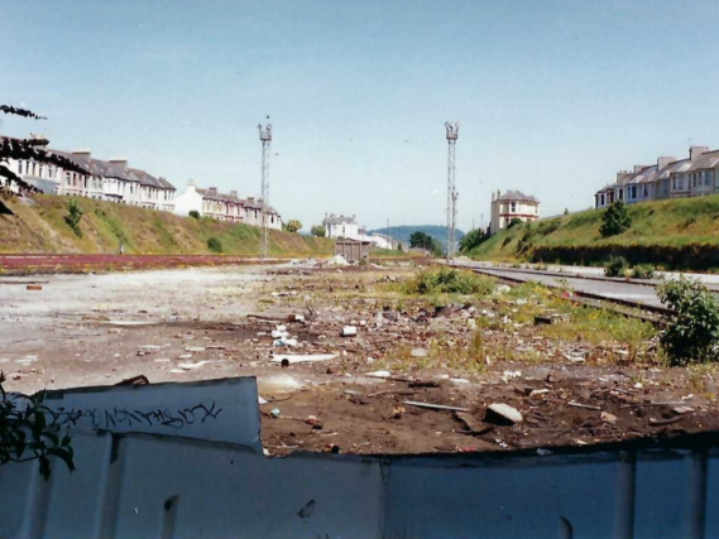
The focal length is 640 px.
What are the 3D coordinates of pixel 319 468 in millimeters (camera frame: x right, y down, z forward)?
(-174, 857, 2736)

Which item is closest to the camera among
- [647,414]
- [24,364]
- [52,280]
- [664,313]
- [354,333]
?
[647,414]

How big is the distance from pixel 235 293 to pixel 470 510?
60.9ft

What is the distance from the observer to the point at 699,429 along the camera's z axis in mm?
5507

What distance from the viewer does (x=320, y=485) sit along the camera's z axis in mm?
2726

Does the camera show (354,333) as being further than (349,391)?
Yes

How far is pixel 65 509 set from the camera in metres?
2.91

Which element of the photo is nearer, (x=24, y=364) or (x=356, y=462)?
(x=356, y=462)

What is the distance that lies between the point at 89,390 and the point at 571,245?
60624mm

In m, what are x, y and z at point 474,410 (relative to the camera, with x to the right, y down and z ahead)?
(1.09, 1.34, 6.05)

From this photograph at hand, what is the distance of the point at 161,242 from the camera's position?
241 feet

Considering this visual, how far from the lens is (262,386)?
697 cm

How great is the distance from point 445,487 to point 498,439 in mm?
2645

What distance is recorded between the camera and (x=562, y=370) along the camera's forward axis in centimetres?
822

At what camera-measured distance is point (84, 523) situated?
9.42 ft

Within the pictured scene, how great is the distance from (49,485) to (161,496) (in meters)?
0.57

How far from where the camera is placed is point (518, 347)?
999 centimetres

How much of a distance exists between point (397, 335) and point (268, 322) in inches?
119

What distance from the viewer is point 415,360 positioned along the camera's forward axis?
28.4 feet

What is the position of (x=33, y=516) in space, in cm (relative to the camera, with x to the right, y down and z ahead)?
(-151, 115, 294)

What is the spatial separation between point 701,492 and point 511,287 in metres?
21.9

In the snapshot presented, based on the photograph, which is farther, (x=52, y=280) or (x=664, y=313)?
(x=52, y=280)

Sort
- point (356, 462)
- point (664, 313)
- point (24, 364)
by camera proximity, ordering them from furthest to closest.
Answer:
point (664, 313), point (24, 364), point (356, 462)
